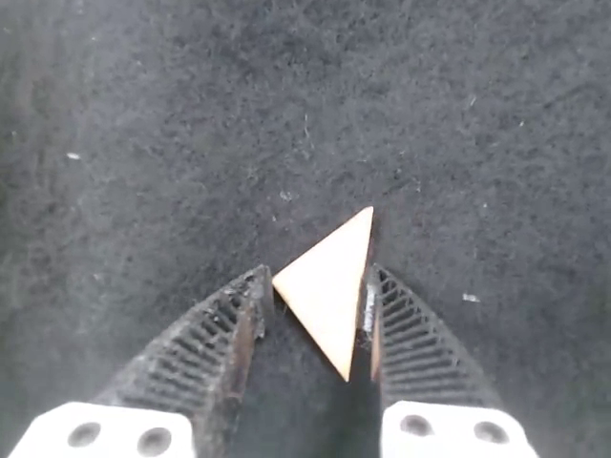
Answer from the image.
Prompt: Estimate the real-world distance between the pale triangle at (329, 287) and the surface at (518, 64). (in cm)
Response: I get 8.2 cm.

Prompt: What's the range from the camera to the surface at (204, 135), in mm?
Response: Somewhere near 122 mm.

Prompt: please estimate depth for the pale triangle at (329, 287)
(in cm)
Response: About 11.9 cm from the camera.

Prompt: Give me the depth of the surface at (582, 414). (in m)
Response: I'd say 0.127 m.

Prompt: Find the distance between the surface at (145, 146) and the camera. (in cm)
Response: Estimated at 12.2 cm.

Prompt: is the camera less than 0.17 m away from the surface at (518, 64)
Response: Yes

